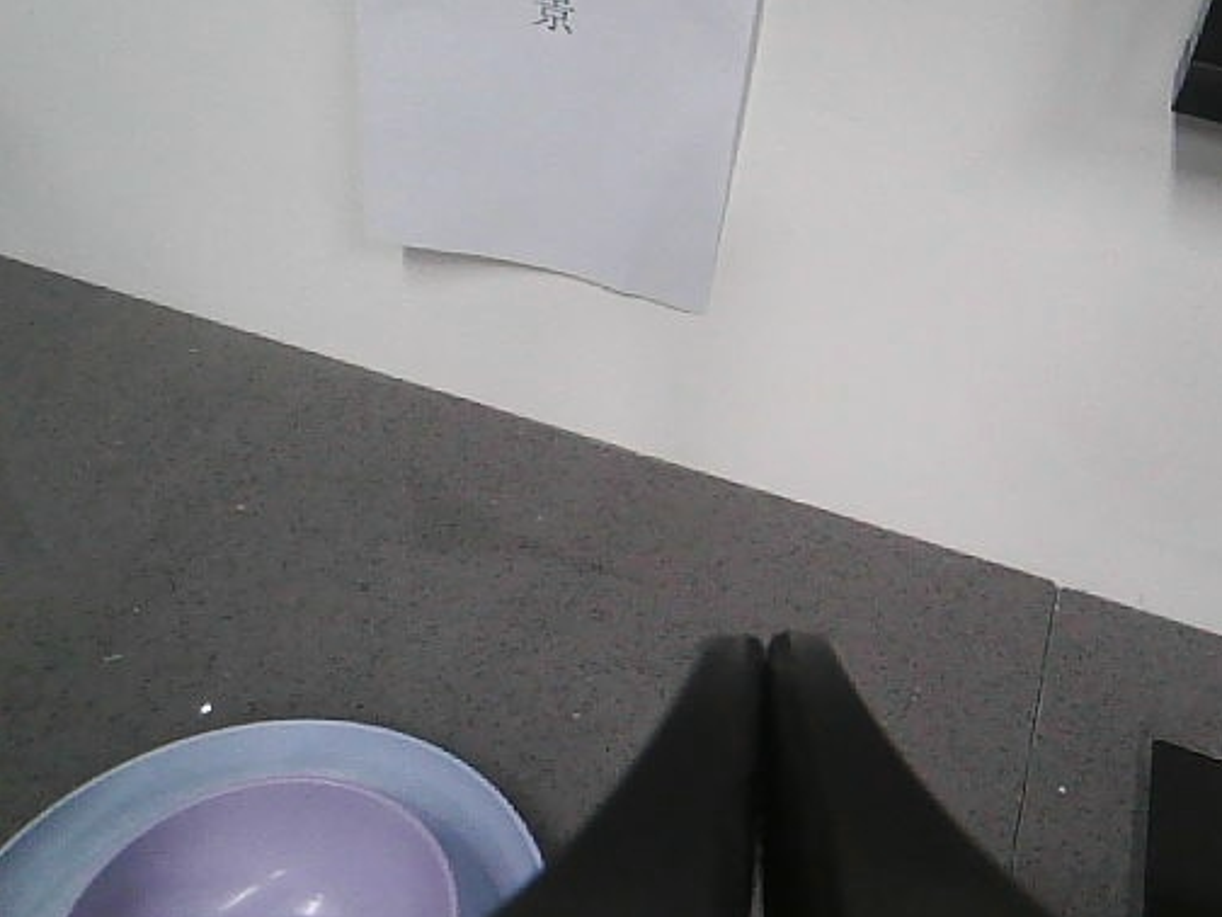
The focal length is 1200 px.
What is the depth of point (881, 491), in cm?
73.8
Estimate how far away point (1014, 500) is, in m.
0.71
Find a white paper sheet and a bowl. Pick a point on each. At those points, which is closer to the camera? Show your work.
White paper sheet: at (558, 25), depth ≈ 63.2 cm
Bowl: at (52, 862), depth ≈ 47.2 cm
Depths: 47.2 < 63.2
Answer: bowl
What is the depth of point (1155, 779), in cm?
61.1
